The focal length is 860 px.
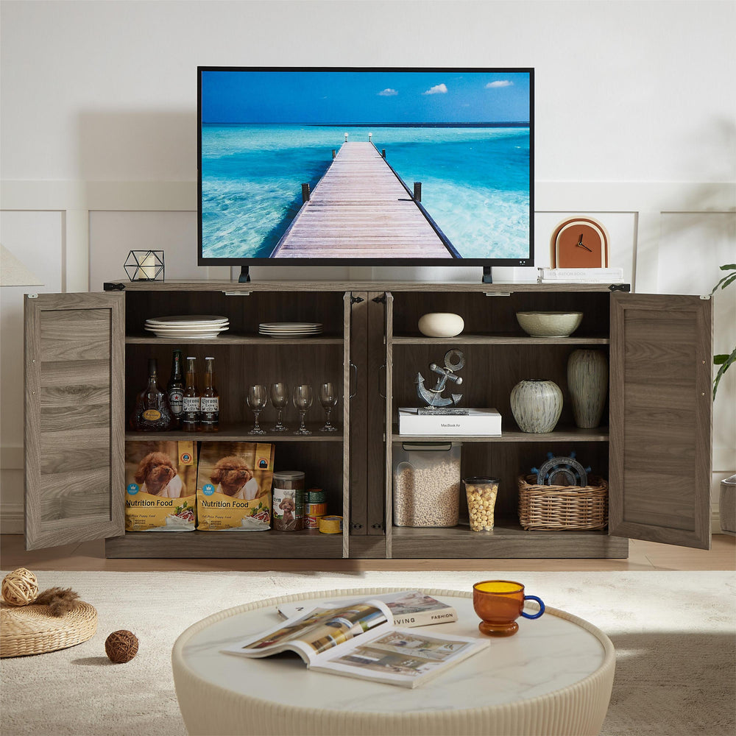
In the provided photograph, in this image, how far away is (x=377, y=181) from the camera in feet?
11.2

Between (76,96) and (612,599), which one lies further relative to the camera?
(76,96)

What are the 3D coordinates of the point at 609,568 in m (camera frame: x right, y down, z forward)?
(0.90, 0.75, 3.21)

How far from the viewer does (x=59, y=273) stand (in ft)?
11.9

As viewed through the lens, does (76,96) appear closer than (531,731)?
No

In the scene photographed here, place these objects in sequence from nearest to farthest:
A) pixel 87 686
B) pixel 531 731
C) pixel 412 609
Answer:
pixel 531 731
pixel 412 609
pixel 87 686

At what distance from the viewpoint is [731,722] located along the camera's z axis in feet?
6.57

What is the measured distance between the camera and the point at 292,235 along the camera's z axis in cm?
339

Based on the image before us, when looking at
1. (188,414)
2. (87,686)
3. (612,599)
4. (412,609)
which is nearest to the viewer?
(412,609)

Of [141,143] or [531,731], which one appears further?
[141,143]

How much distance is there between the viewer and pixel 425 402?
3.62m

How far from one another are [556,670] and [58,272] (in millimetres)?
2860

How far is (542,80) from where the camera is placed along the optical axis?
361 cm

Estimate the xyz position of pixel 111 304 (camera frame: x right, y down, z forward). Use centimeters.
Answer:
(-93, -23, 313)

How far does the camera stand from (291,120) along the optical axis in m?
3.37

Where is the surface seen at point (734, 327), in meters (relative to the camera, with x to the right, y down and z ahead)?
(1.57, -0.18, 3.71)

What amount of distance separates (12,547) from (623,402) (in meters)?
2.46

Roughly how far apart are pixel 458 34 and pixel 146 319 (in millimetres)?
1747

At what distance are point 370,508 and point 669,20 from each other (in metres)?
2.37

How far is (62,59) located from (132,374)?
1.34 metres

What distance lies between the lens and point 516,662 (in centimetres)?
148

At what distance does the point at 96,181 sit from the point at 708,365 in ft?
8.25

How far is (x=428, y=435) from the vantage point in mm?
3277
